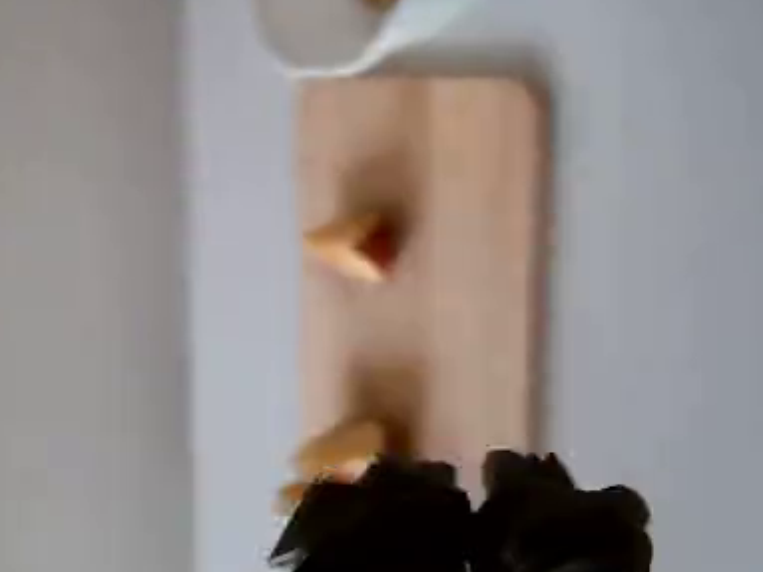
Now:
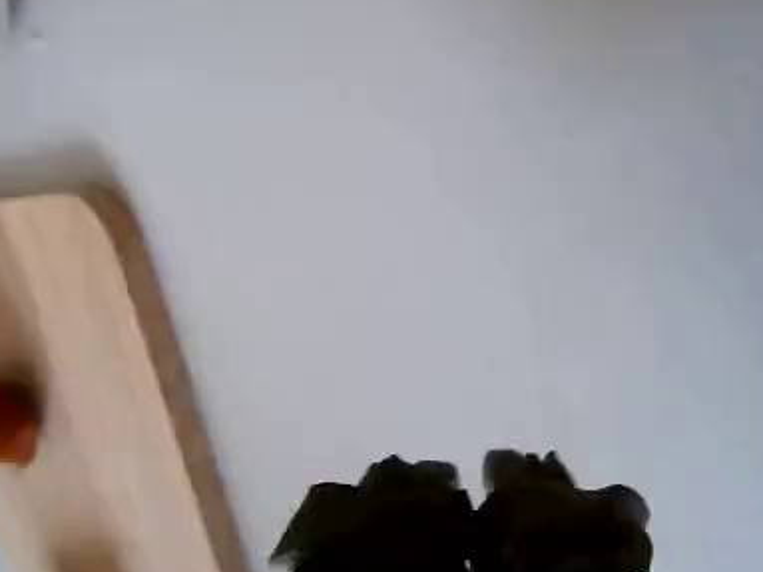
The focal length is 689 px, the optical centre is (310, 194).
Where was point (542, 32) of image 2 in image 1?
out of view
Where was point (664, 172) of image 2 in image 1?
out of view
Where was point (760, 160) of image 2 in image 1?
out of view
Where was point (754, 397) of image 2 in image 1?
out of view
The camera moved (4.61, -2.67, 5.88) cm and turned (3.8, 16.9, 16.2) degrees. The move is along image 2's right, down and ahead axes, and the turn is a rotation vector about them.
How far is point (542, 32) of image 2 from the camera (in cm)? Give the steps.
Same point in image 1: out of view, so can't triangulate
Depth by eye ≈ 9.7 cm
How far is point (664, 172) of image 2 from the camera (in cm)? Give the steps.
Same point in image 1: out of view, so can't triangulate
Depth by eye ≈ 9.3 cm
